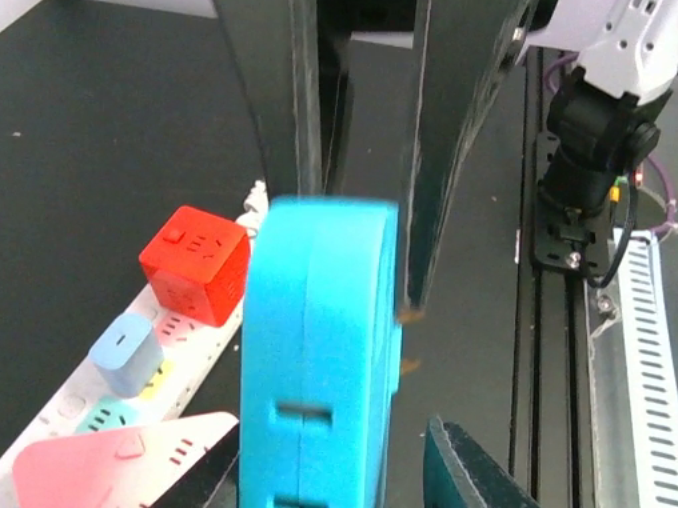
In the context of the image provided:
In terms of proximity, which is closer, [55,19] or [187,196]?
[187,196]

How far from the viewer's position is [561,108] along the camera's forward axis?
45.3cm

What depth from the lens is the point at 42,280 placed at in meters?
0.463

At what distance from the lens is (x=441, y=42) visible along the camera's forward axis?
8.6 cm

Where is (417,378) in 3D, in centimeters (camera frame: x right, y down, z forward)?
(6.2, 9.9, 41.5)

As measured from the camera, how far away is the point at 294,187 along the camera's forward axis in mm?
97

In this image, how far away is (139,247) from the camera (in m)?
0.491

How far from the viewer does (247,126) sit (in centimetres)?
61.2

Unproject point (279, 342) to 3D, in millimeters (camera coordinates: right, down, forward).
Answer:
(-7, 11, 65)

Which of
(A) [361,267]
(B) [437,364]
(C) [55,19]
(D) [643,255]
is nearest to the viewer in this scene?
(A) [361,267]

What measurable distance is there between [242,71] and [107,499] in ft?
0.955

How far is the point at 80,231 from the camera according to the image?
19.73 inches

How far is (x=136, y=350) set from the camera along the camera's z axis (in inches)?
13.64

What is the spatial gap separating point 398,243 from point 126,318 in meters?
0.308

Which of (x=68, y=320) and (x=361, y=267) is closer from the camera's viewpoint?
(x=361, y=267)

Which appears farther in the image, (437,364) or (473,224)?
(473,224)

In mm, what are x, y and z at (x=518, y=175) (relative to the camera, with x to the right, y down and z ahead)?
(196, -86, 573)

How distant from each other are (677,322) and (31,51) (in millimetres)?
821

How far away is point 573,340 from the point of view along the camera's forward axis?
44.6 cm

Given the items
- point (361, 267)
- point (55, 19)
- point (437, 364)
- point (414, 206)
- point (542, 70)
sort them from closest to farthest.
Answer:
point (361, 267)
point (414, 206)
point (437, 364)
point (542, 70)
point (55, 19)

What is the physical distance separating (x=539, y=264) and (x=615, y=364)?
4.29 inches

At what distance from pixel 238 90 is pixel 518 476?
53.0cm
